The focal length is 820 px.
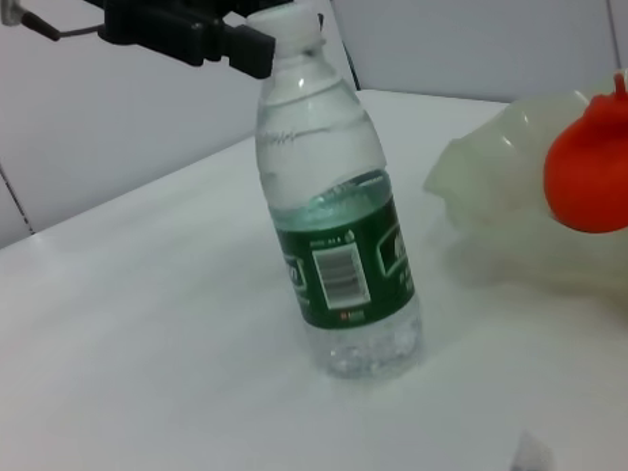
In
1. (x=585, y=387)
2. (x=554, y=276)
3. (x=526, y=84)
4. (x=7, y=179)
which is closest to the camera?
(x=585, y=387)

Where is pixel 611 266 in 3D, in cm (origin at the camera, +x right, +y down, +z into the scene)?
(14.5, 1.5, 39.8)

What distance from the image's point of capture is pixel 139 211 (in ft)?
2.671

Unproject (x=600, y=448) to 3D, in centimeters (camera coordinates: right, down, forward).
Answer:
(11.2, 8.4, 32.1)

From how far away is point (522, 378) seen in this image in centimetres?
37.7

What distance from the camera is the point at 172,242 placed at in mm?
698

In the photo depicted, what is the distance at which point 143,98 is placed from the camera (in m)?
0.879

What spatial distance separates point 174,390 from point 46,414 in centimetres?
8.3

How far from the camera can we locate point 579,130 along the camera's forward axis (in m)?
0.466

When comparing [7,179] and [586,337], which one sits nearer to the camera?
[586,337]

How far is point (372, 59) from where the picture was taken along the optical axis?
0.922 meters

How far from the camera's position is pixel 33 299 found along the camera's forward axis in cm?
67.9

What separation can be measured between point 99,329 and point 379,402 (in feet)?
0.855

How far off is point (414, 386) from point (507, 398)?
0.049 meters

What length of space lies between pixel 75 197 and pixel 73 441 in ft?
1.519

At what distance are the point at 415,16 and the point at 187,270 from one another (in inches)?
14.29

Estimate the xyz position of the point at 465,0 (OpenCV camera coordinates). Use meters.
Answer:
(0.137, -0.211, 0.738)

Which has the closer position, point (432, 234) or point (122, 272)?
point (432, 234)

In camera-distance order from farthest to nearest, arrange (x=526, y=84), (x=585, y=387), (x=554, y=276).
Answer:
(x=526, y=84), (x=554, y=276), (x=585, y=387)

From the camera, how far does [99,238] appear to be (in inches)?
30.50

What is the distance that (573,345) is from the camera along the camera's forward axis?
387mm

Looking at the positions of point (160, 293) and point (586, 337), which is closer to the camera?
point (586, 337)

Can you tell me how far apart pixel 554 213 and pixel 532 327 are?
0.100 metres
